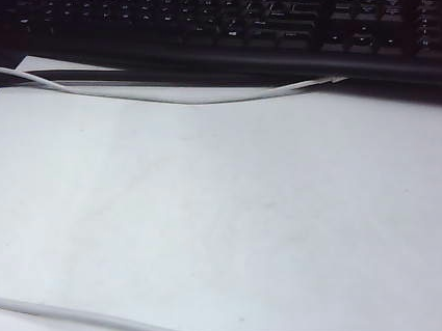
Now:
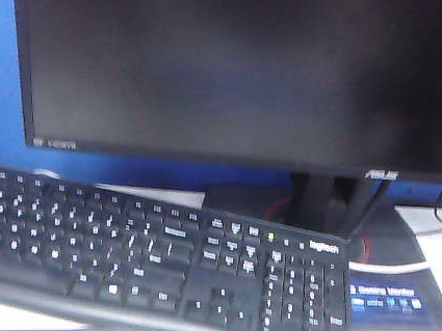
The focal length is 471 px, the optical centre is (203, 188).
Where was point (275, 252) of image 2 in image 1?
[424, 0]
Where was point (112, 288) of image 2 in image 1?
[232, 33]
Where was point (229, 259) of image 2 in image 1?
[367, 8]
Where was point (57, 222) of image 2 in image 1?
[168, 1]
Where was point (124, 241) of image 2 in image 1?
[241, 7]
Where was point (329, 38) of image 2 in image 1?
out of view
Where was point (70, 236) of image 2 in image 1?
[181, 7]
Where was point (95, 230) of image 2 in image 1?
[208, 2]
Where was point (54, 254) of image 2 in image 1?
[166, 18]
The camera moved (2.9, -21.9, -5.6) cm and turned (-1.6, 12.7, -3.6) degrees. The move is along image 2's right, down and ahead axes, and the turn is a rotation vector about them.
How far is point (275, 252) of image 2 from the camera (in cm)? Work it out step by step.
In image 1: (424, 0)
Lens distortion: small
Without the rotation = (424, 0) rotated by (1.6, -12.7, 3.6) degrees = (319, 10)
Disparity in y = 10 - 252 = -242 px
Pixels from centre = 10 - 188 = -178 px
Depth = (focal length * move down - pixels from centre * move ahead) / disparity = (471 * (-21.9) - (-178) * (-5.6)) / (-242) = (-10314.9 - 996.8) / (-242) = -11311.7 / (-242) = 46.7 cm
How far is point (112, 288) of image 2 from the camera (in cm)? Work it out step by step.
In image 1: (232, 33)
Lens distortion: small
Without the rotation = (232, 33) rotated by (1.6, -12.7, 3.6) degrees = (137, 16)
Disparity in y = 16 - 288 = -272 px
Pixels from centre = 16 - 188 = -172 px
Depth = (focal length * move down - pixels from centre * move ahead) / disparity = (471 * (-21.9) - (-172) * (-5.6)) / (-272) = (-10314.9 - 963.2) / (-272) = -11278.1 / (-272) = 41.5 cm
